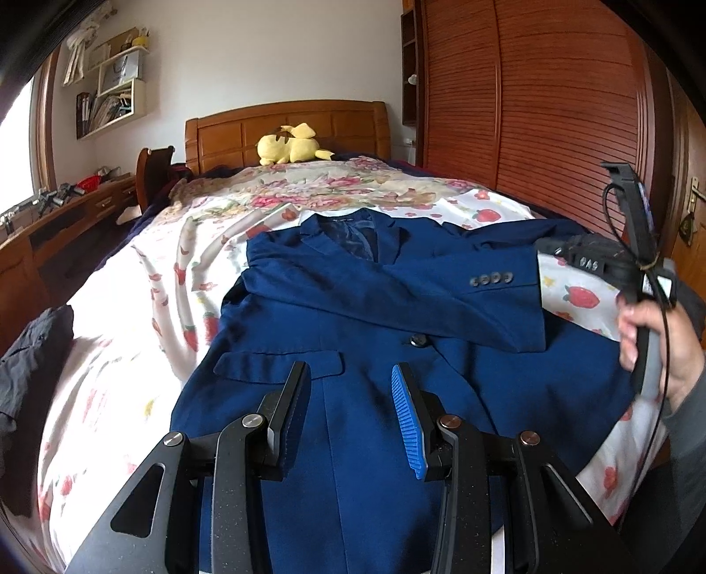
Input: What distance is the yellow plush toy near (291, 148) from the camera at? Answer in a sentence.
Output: The camera is separated from the yellow plush toy near (291, 148) by 142.0 cm.
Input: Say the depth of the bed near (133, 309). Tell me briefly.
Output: The scene depth at the bed near (133, 309) is 32.1 cm.
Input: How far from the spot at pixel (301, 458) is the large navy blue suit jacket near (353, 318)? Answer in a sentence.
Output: The actual distance between the large navy blue suit jacket near (353, 318) and the spot at pixel (301, 458) is close to 19.2 cm.
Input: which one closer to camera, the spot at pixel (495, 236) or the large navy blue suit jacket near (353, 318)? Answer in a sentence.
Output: Weighing the spot at pixel (495, 236) against the large navy blue suit jacket near (353, 318) for camera distance, the nearer is the large navy blue suit jacket near (353, 318).
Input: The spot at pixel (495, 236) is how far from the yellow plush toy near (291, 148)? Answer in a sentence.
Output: The distance from the yellow plush toy near (291, 148) to the spot at pixel (495, 236) is 137.2 cm.
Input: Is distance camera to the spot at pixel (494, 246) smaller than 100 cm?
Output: Yes.
